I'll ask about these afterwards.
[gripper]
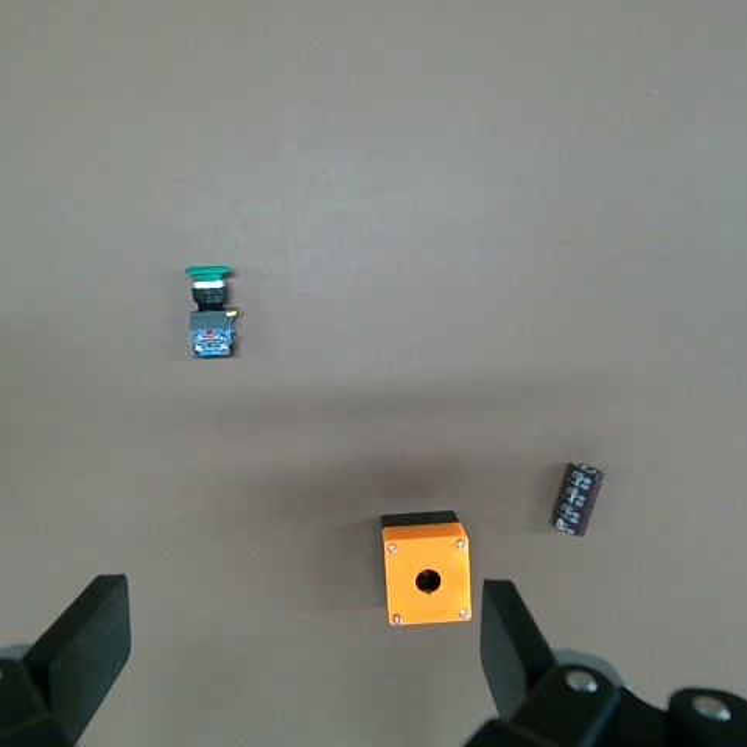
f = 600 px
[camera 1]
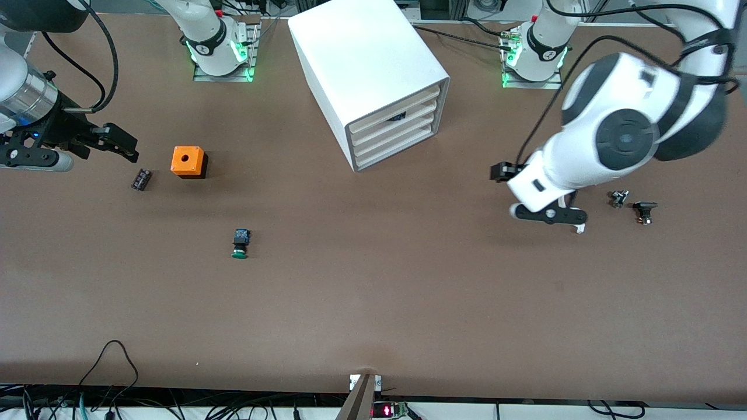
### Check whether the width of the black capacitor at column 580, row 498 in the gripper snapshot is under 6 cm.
yep

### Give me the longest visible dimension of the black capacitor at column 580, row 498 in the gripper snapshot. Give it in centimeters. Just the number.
6.5

